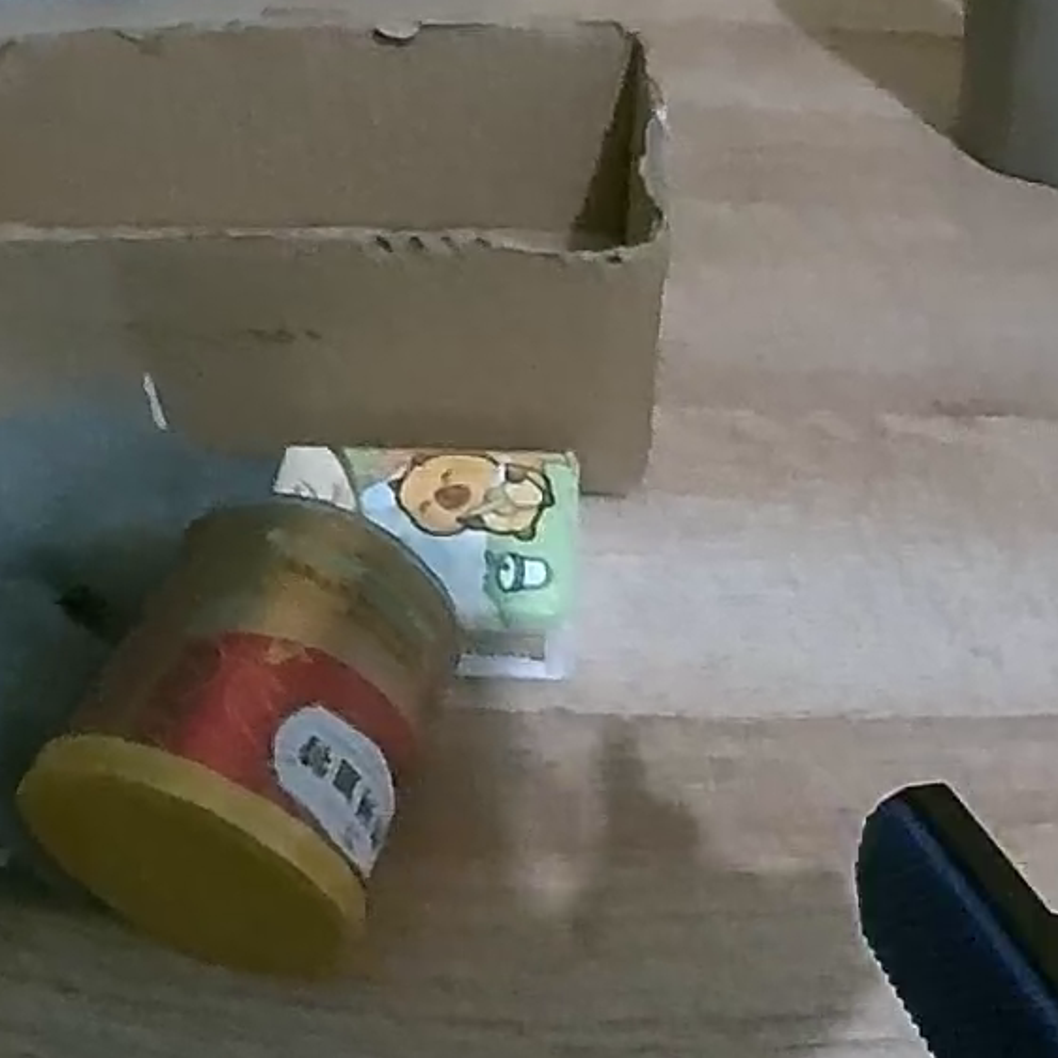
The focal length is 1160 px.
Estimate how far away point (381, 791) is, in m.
0.170
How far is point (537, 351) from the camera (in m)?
0.226
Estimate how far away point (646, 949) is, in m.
0.179
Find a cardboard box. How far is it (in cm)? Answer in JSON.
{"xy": [337, 236], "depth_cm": 21.5}
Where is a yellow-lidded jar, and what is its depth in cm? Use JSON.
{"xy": [223, 780], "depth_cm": 15.4}
